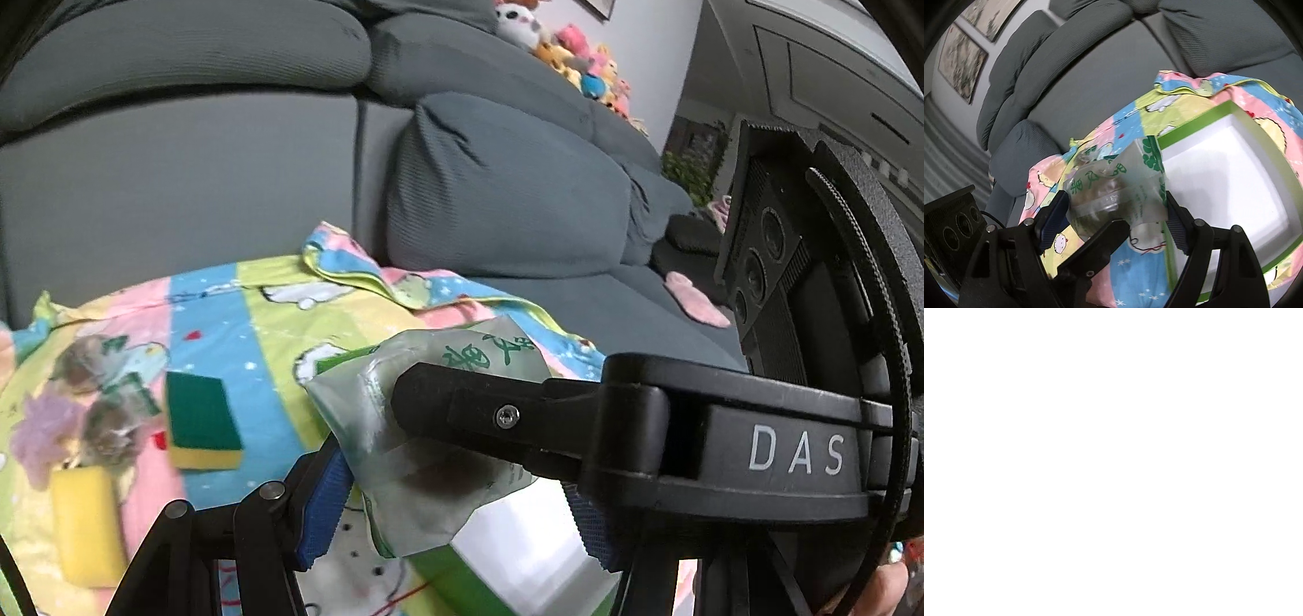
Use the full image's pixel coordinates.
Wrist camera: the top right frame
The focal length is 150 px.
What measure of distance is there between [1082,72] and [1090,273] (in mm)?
675

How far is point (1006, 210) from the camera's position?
931mm

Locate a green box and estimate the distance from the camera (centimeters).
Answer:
[1196,127], 25.3 centimeters

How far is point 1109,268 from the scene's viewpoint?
234mm

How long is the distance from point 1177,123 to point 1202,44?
28.2 cm

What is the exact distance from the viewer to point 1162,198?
0.332 ft

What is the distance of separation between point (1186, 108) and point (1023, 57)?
0.779m

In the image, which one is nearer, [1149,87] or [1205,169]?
[1205,169]

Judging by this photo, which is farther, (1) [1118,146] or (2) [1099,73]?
(2) [1099,73]

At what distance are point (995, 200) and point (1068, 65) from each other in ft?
4.088

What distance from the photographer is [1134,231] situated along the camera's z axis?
0.260 metres

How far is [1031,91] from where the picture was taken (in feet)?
1.957

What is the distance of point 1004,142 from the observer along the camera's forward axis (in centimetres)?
68.8

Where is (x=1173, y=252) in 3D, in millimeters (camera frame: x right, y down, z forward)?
(98, 160, 184)

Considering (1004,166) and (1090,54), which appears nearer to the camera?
(1090,54)

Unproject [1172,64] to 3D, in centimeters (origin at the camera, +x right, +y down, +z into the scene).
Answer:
(24.3, -37.5, 48.5)

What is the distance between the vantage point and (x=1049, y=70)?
0.533 metres

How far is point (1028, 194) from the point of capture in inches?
23.12
